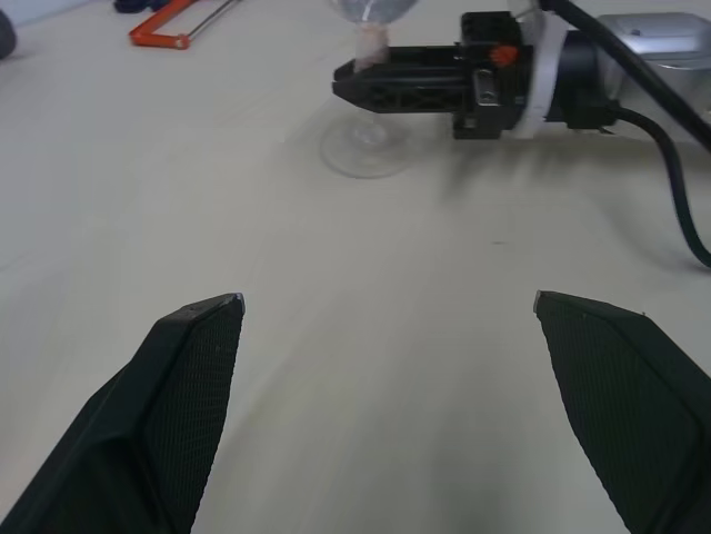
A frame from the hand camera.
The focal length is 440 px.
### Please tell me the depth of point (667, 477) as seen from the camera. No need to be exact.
The depth is 62 millimetres.

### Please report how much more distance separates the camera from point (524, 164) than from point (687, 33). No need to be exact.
Something like 75 millimetres.

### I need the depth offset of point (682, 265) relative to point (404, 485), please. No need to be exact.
Point (682, 265) sits 61 millimetres further back.

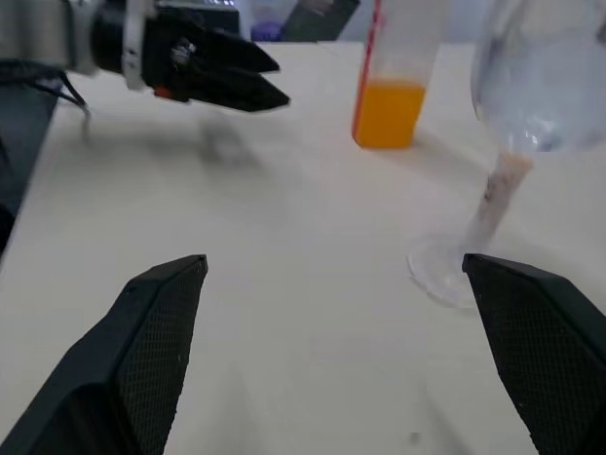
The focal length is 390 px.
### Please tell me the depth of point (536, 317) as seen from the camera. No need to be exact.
The depth is 74 millimetres.

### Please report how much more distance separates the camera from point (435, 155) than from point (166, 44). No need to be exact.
Something like 102 millimetres.

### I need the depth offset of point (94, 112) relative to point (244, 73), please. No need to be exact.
Point (94, 112) sits 93 millimetres further back.

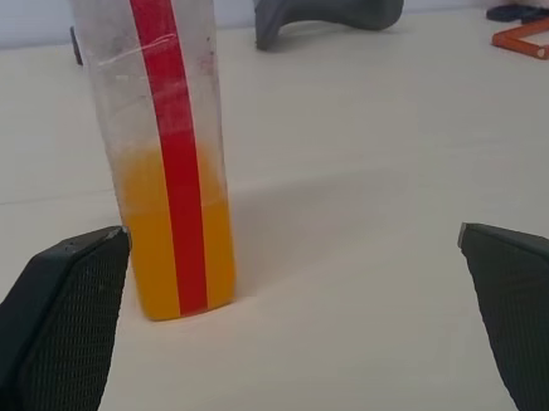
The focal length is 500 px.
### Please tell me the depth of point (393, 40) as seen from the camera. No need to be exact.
The depth is 536 millimetres.

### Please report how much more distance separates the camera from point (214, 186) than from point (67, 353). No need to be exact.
Something like 118 millimetres.

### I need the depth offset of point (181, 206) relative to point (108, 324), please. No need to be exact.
Point (181, 206) sits 98 millimetres further back.

